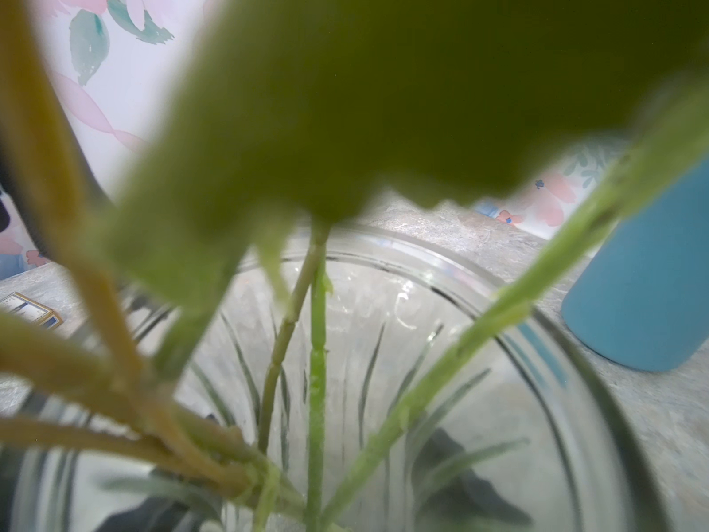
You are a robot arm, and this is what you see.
Q: Guess how far pixel (667, 250) is from the lens.
A: The camera is 265 mm from pixel (667, 250).
Q: Report the depth value at pixel (600, 174).
A: Its depth is about 441 mm.
Q: How long would a straight line from pixel (600, 174) to pixel (9, 246) be?
A: Approximately 879 mm.
Q: How far away does pixel (549, 296) sit from the point where this was shot?
A: Depth: 393 mm.
Q: Guess how far pixel (102, 149) is from the lens.
A: 442 mm or so.
Q: How far are pixel (79, 136) and pixel (549, 296) from each other?
A: Estimated: 699 mm.
